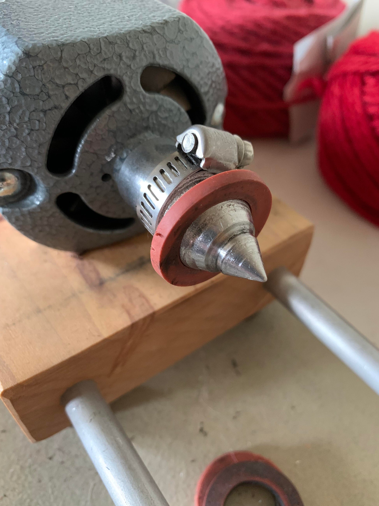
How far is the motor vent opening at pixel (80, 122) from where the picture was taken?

Roughly 19 cm.

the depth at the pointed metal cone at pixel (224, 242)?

Its depth is about 17 cm.

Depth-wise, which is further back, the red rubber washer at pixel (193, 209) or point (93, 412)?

Point (93, 412) lies farther out.

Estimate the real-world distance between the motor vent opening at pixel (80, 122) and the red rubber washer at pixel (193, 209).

Straight line: 5 cm.

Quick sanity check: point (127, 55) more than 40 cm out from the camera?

no

